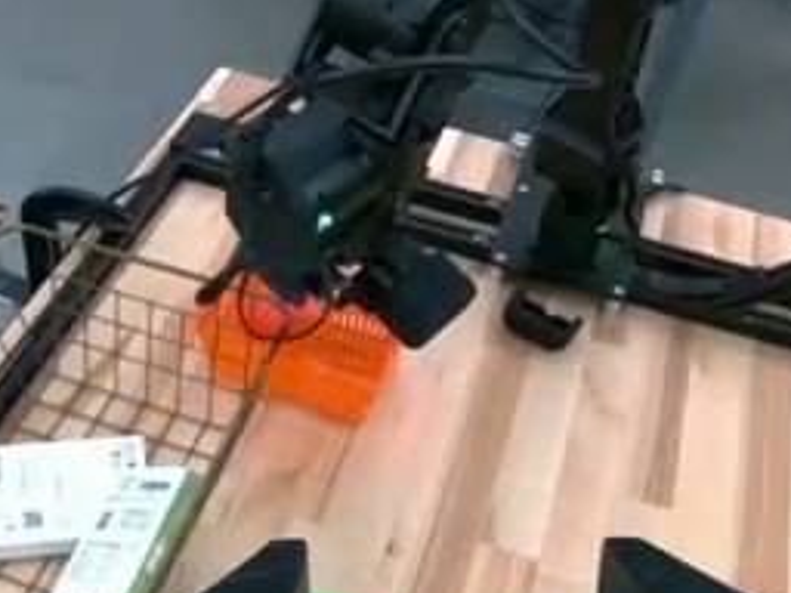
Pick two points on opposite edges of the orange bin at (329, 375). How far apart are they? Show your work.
Real size: about 15.3 cm
Edge pixels: (199, 317), (388, 376)
Size in the image = sqrt((388 - 199)^2 + (376 - 317)^2) = 198 px
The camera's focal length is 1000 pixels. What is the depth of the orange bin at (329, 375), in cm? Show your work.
Depth = focal length * real size / size in the image = 1000 * 15.3 / 198 = 77.3 cm
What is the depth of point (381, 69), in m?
0.48
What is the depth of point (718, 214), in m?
1.01
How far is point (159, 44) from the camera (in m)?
2.59
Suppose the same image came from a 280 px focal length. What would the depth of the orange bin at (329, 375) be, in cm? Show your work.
Depth = focal length * real size / size in the image = 280 * 15.3 / 198 = 21.6 cm
